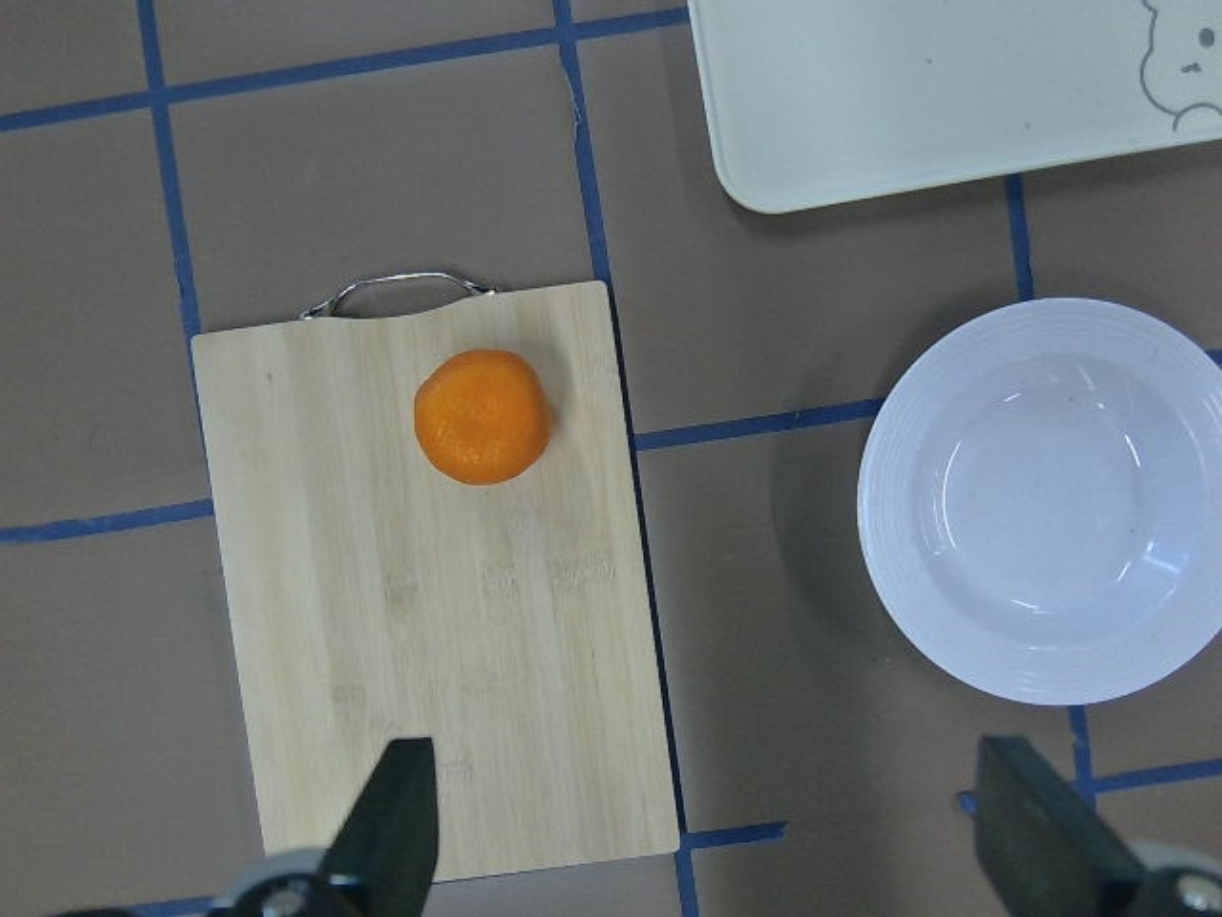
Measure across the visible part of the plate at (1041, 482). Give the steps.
Physical span ≈ 22.3 cm
Opposite edges: (1039, 300), (1039, 702)
Span in pixels = 702 - 300 = 402 px
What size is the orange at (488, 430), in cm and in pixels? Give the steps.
Physical span ≈ 6.9 cm
Opposite edges: (452, 357), (512, 477)
Span in pixels = √((512 - 452)² + (477 - 357)²) = 134 px
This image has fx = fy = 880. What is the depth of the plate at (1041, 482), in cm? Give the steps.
Distance from the camera = focal length × physical span / span in pixels = 880 × 22.3 / 402 = 48.8 cm
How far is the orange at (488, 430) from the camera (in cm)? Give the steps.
Distance from the camera = focal length × physical span / span in pixels = 880 × 6.9 / 134 = 45.3 cm
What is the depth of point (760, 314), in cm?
51.6
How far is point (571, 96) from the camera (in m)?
0.51
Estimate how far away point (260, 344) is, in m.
0.52
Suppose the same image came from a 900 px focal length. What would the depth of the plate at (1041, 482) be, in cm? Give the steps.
Distance from the camera = focal length × physical span / span in pixels = 900 × 22.3 / 402 = 49.9 cm
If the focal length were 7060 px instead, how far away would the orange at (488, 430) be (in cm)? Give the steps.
Distance from the camera = focal length × physical span / span in pixels = 7060 × 6.9 / 134 = 363.5 cm
